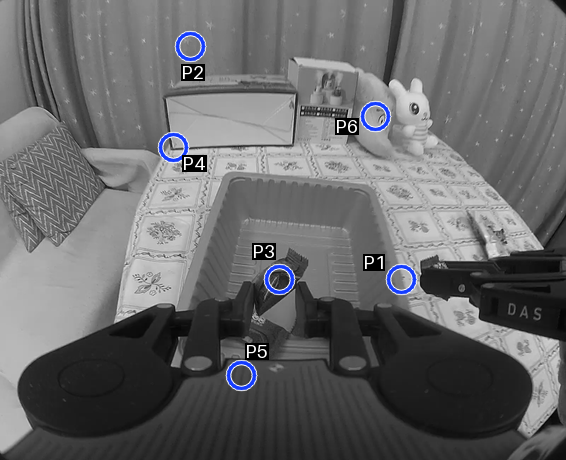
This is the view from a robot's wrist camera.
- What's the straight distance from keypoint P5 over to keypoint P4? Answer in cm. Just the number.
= 55.5
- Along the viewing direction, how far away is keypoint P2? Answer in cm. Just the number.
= 69.5
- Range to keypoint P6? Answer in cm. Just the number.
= 55.2
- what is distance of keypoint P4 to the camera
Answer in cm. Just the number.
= 52.6
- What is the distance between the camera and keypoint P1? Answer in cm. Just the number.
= 24.4
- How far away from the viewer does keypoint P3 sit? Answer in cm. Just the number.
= 15.2
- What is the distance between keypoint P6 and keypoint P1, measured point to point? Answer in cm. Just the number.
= 44.9
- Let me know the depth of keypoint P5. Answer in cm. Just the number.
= 5.6
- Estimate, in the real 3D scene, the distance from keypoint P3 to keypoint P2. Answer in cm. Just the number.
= 86.9
